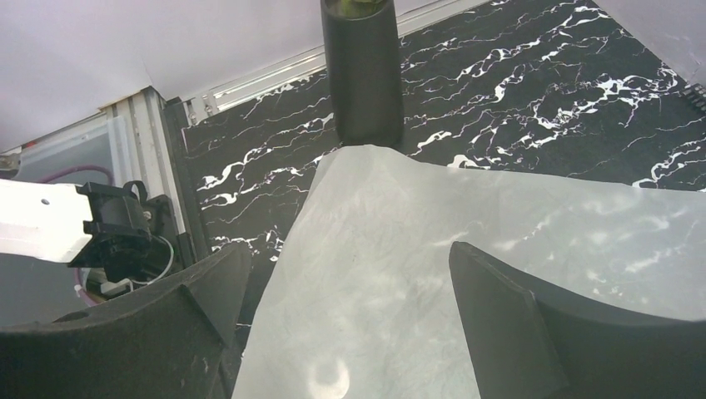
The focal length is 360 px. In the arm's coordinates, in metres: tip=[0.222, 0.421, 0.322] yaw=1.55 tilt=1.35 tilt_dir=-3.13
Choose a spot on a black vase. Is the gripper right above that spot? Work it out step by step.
Black vase: pixel (361, 41)
Spot straight below the gripper: (379, 338)
Offset right in the picture ≈ 0.001 m
Offset up in the picture ≈ 0.252 m
Picture right, in the arm's axes = (cos(yaw), sin(yaw)) = (cos(1.55), sin(1.55)) = (0.021, 1.000)
Picture up, in the arm's axes = (-sin(yaw), cos(yaw)) = (-1.000, 0.021)
Move = offset right × picture right + offset up × picture up = 0.001 × (0.021, 1.000) + 0.252 × (-1.000, 0.021) = (-0.252, 0.006) m
Goal = tip + move = (0.222, 0.421) + (-0.252, 0.006) = (-0.030, 0.427) m
Length of the move = √((-0.252)² + 0.006²) = 0.252 m
Lined up (within 0.02 m)? 0.252 ≥ 0.02, so no
